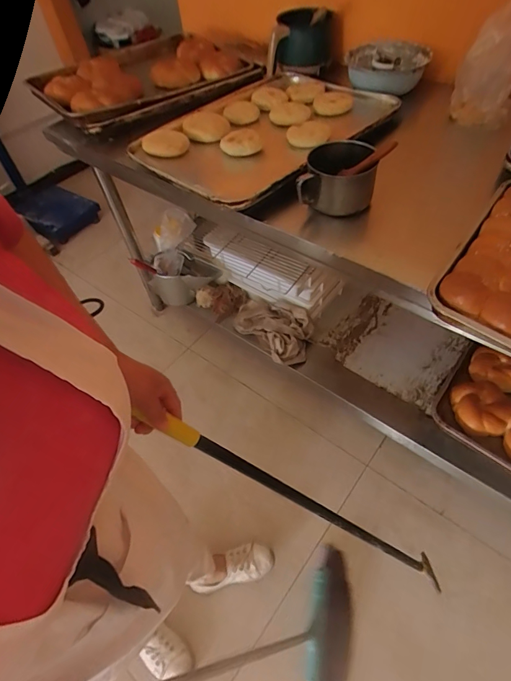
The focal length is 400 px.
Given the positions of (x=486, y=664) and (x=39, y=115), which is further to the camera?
(x=39, y=115)

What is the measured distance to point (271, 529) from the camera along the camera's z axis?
3.718ft

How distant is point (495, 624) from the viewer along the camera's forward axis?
3.125ft

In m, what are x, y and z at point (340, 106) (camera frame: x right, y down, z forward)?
(0.250, -0.685, 1.146)

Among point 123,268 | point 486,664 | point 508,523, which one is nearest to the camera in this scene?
point 486,664

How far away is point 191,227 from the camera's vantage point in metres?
1.52

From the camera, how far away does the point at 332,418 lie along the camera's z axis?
1361 millimetres

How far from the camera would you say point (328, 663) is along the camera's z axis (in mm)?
935

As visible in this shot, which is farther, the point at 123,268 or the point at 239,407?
the point at 123,268

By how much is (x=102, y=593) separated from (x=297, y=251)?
61.5 cm

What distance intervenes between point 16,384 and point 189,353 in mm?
1425

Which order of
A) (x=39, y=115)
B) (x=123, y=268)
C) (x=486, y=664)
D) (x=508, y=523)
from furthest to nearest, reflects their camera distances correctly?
(x=123, y=268)
(x=39, y=115)
(x=508, y=523)
(x=486, y=664)

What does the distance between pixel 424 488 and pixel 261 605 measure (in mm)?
560

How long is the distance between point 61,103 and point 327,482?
128.2 cm

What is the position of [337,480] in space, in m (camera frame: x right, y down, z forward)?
(0.254, 0.434, 1.236)

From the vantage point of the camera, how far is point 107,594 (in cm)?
41.0

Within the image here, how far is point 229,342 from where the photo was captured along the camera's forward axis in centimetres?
159.7

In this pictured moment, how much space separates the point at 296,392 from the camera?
145.5cm

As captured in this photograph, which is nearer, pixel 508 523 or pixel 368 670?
pixel 368 670

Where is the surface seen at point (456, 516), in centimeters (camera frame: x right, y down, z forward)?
(56.2, 49.2, 111.1)

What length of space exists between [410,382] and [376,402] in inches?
5.33

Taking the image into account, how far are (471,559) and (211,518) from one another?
0.70 m

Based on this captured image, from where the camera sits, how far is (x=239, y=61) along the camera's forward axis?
1264 millimetres
